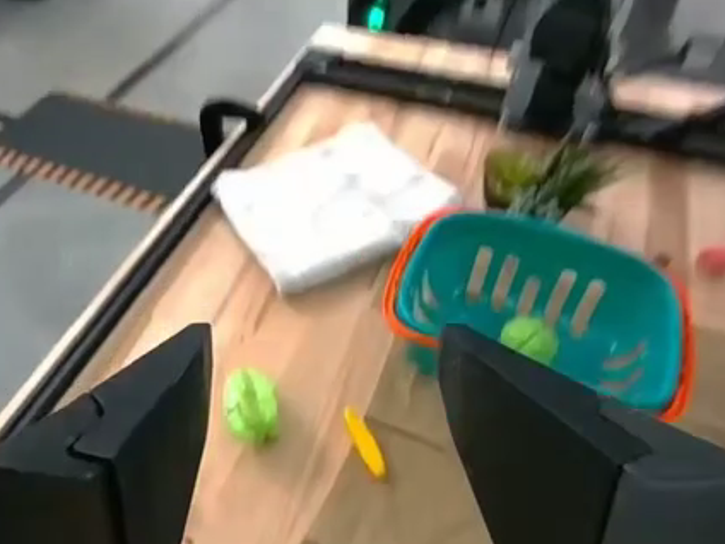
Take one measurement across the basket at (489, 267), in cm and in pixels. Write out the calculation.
True span ≈ 24.5 cm
Edge pixels: (391, 277), (692, 338)
Span in pixels = √((692 − 391)² + (338 − 277)²) = 307 px
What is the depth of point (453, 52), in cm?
90.6
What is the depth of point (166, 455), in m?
0.08
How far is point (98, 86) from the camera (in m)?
2.66
